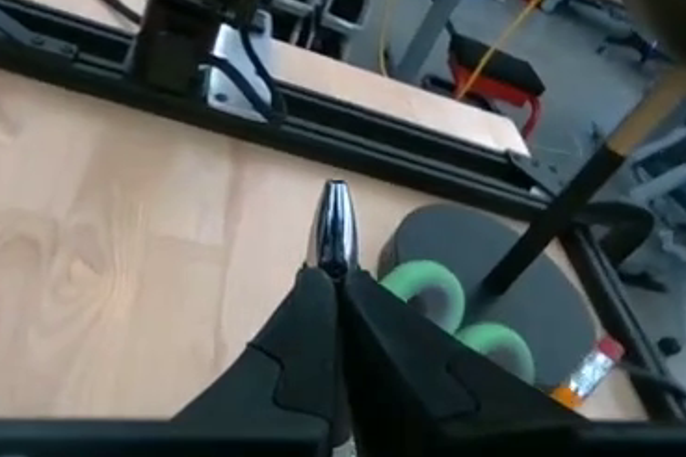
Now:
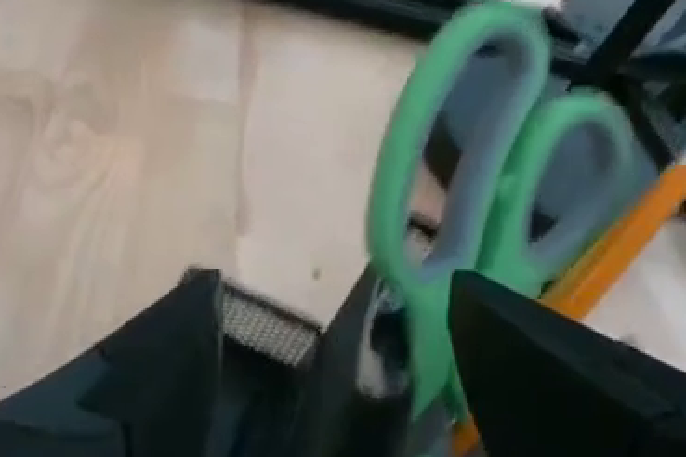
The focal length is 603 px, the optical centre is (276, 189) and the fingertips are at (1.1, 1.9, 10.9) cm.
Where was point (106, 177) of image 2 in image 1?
[101, 317]
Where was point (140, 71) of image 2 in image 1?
[137, 211]
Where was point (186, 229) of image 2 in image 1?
[168, 369]
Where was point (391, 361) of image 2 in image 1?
out of view
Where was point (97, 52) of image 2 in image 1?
[100, 192]
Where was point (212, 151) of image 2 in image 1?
[197, 292]
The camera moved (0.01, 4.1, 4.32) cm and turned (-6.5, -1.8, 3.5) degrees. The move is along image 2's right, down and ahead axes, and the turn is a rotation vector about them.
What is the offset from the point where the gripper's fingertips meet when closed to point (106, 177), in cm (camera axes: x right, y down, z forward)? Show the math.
In image 1: (101, 317)
Lens distortion: small
With the camera's turn undone = (101, 317) rotated by (6.5, 1.8, -3.5) degrees = (130, 256)
Disparity in y = 256 - 177 = 79 px
Pixels from centre = 256 - 189 = 67 px
Depth = (focal length × move down - pixels from centre × move ahead) / disparity = (603 × 4.1 - 67 × 4.32) / 79 = (2472.3 - 289.44) / 79 = 2182.86 / 79 = 27.6 cm
Right of the camera = (x - centre x) × depth / focal length = (106 - 276) × 27.6 / 603 = -7.8 cm
Down from the camera = (y - centre y) × depth / focal length = (177 - 189) × 27.6 / 603 = -0.5 cm
From the fingertips = (right, down, depth) - fingertips = (-7.8, -0.5, 27.6) - (1.1, 1.9, 10.9) = (-8.9, -2.4, 16.7) cm
Would the fingertips close on that exact spot? no
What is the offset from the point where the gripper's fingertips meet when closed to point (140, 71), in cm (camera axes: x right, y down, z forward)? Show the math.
In image 1: (137, 211)
Lens distortion: small
With the camera's turn undone = (137, 211) rotated by (6.5, 1.8, -3.5) degrees = (156, 150)
Disparity in y = 150 - 71 = 79 px
Pixels from centre = 150 - 189 = -39 px
Depth = (focal length × move down - pixels from centre × move ahead) / disparity = (603 × 4.1 - (-39) × 4.32) / 79 = (2472.3 - (-168.48)) / 79 = 2640.78 / 79 = 33.4 cm
Right of the camera = (x - centre x) × depth / focal length = (140 - 276) × 33.4 / 603 = -7.5 cm
Down from the camera = (y - centre y) × depth / focal length = (71 - 189) × 33.4 / 603 = -6.5 cm
From the fingertips = (right, down, depth) - fingertips = (-7.5, -6.5, 33.4) - (1.1, 1.9, 10.9) = (-8.6, -8.4, 22.5) cm
Would the fingertips close on that exact spot? no
